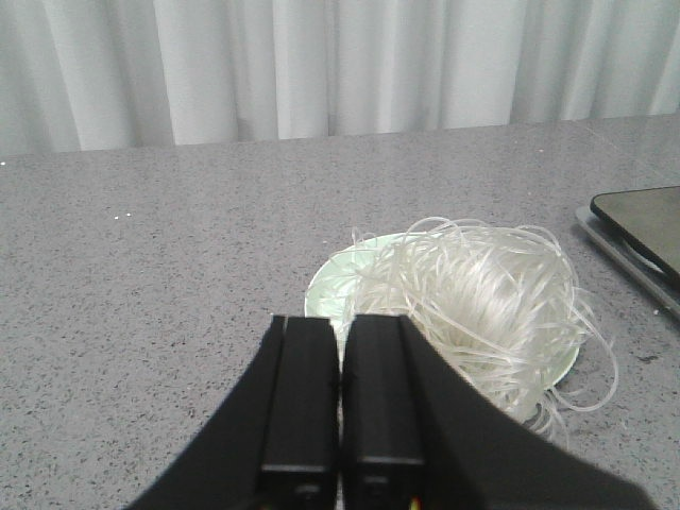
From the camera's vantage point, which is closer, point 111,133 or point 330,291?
point 330,291

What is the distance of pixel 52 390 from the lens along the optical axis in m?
0.329

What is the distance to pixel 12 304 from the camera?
40.1 centimetres

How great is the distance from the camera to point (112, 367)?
34.5 centimetres

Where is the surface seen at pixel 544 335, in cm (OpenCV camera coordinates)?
(10.2, 5.2, 26.2)

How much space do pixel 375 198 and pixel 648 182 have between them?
0.295m

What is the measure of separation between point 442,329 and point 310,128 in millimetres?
461

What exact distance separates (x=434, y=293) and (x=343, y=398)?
0.683ft

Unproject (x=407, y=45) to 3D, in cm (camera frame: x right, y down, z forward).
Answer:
(8.4, -23.4, 65.7)

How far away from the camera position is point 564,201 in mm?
527

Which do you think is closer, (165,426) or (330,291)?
(165,426)

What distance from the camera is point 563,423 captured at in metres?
0.301

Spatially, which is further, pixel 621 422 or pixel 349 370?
pixel 621 422

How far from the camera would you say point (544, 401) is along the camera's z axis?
1.031 ft

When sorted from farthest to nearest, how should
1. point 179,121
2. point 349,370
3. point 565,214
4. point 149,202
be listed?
point 179,121 → point 149,202 → point 565,214 → point 349,370

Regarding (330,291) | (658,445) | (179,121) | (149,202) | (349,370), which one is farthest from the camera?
(179,121)

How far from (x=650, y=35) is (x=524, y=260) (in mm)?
611

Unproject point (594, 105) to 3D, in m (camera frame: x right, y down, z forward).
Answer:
(0.363, -0.180, 0.751)

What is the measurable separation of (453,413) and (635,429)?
0.915 feet

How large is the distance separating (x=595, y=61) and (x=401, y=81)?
26.7cm

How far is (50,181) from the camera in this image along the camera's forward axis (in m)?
0.587

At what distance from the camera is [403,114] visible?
27.69 inches

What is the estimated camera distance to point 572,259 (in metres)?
0.439
